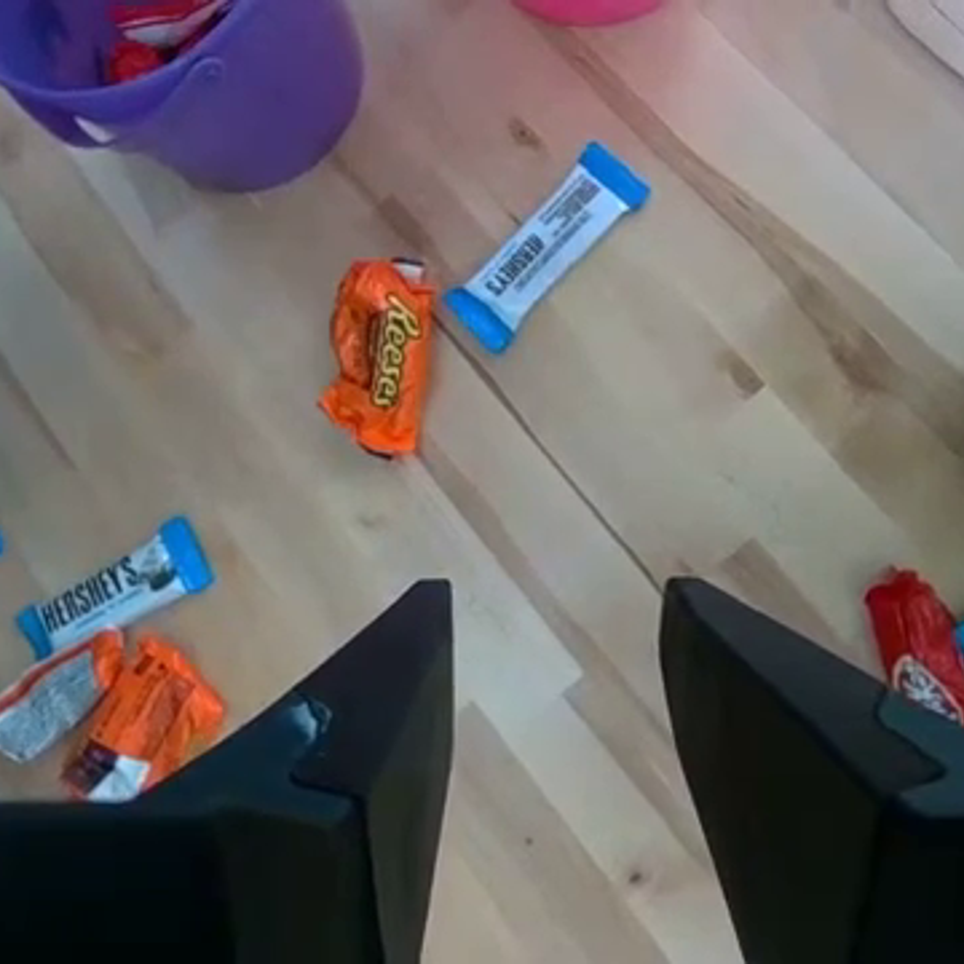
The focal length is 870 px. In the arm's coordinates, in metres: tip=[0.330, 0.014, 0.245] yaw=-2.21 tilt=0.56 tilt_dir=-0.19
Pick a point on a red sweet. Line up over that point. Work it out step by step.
Red sweet: pixel (933, 673)
Going straight down, the gripper lands at: (683, 606)
Gap right in the picture ≈ 0.089 m
Gap up in the picture ≈ -0.024 m
Picture right, in the arm's axes = (cos(yaw), sin(yaw)) = (cos(-2.21), sin(-2.21)) = (-0.597, -0.803)
Picture up, in the arm's axes = (-sin(yaw), cos(yaw)) = (0.803, -0.597)
Move = gap right × picture right + gap up × picture up = 0.089 × (-0.597, -0.803) + (-0.024) × (0.803, -0.597) = (-0.072, -0.057) m
New position = tip + move = (0.330, 0.014) + (-0.072, -0.057) = (0.258, -0.043) m
Length of the move = √((-0.072)² + (-0.057)²) = 0.092 m
Lined up before the move (within 0.02 m)? 0.092 ≥ 0.02, so no
